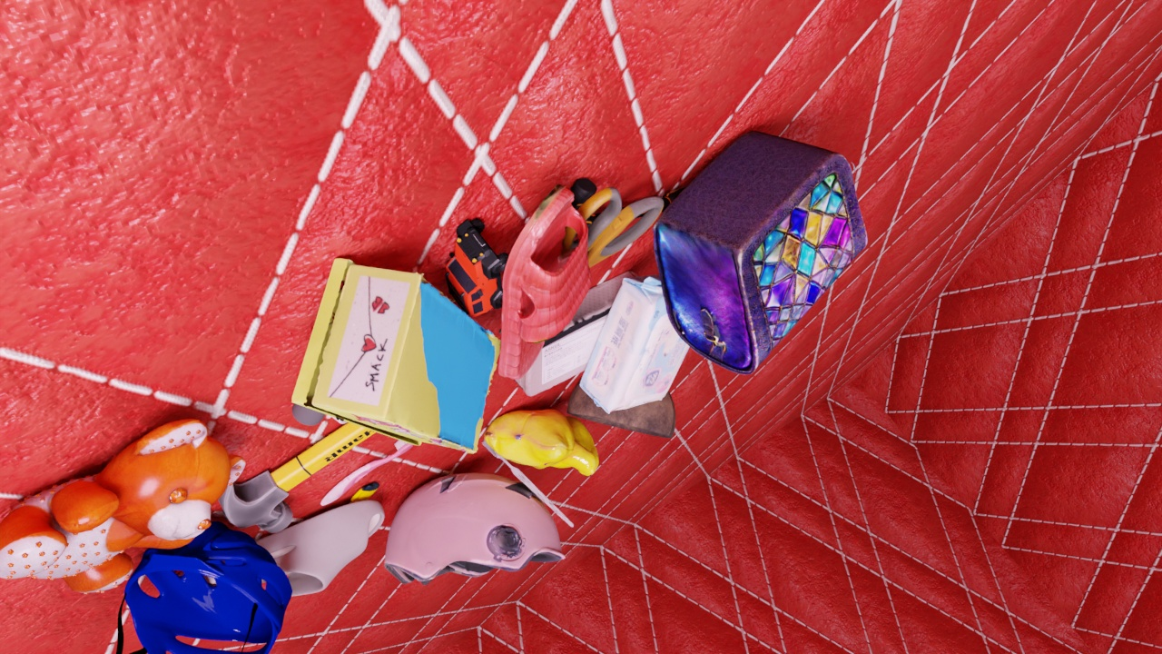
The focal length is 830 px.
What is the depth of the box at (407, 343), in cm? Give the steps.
Opposite edges: (313, 327), (490, 380)
Physical size across the line of sight ≈ 16.0 cm
Size in pixels = √((490 − 313)² + (380 − 327)²) = 185 px
Distance from the camera = focal length × physical size ÷ size in pixels = 830 × 16.0 ÷ 185 = 71.8 cm
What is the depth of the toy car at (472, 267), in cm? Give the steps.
Opposite edges: (482, 220), (470, 316)
Physical size across the line of sight ≈ 8.5 cm
Size in pixels = √((482 − 470)² + (316 − 220)²) = 97 px
Distance from the camera = focal length × physical size ÷ size in pixels = 830 × 8.5 ÷ 97 = 72.7 cm
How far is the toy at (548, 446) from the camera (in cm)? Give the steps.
Opposite edges: (483, 436), (598, 453)
Physical size across the line of sight ≈ 16.7 cm
Size in pixels = √((598 − 483)² + (453 − 436)²) = 116 px
Distance from the camera = focal length × physical size ÷ size in pixels = 830 × 16.7 ÷ 116 = 119.5 cm
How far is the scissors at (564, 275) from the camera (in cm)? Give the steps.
Opposite edges: (618, 192), (504, 326)
Physical size across the line of sight ≈ 17.6 cm
Size in pixels = √((618 − 504)² + (326 − 192)²) = 176 px
Distance from the camera = focal length × physical size ÷ size in pixels = 830 × 17.6 ÷ 176 = 83.0 cm
